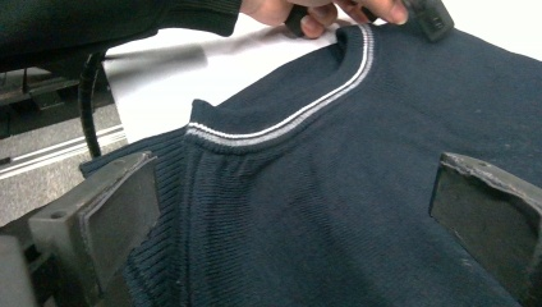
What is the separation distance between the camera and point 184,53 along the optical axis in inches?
10.08

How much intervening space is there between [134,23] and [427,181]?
20.6 cm

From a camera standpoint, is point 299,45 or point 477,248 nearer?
point 477,248

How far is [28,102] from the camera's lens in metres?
1.173

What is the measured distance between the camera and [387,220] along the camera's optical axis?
5.33 inches

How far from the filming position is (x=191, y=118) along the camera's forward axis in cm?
14.0

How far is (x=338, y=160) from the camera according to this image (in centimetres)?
15.8

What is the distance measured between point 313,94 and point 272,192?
0.263 ft

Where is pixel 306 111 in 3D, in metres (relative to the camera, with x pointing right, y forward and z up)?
(0.023, 0.175, 0.027)

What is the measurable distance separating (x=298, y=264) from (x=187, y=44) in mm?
231

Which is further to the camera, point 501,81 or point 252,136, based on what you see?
point 501,81

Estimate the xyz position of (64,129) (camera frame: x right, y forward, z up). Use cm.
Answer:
(-84.6, 113.4, 10.1)

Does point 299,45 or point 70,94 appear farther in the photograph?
point 70,94

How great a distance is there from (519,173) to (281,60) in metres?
0.186

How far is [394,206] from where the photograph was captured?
0.461 feet

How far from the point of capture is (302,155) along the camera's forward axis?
16.0 centimetres

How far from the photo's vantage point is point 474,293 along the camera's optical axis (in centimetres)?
11.4

